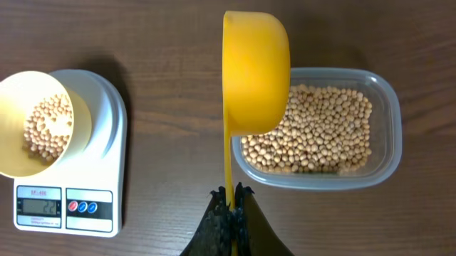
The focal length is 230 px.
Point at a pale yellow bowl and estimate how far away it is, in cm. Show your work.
Location: (29, 86)
Edges: (45, 74), (45, 168)
Apparent size = 168 − 74 = 94 px
Physical size ≈ 11.1 cm
Distance = focal length × physical size / apparent size = 230 × 11.1 / 94 = 27.2 cm
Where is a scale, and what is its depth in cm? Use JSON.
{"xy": [67, 198], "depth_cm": 30.4}
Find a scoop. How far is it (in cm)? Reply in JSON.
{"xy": [255, 68], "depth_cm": 10.2}
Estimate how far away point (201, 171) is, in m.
0.31
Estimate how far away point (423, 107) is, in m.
0.28
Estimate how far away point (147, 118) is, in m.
0.33
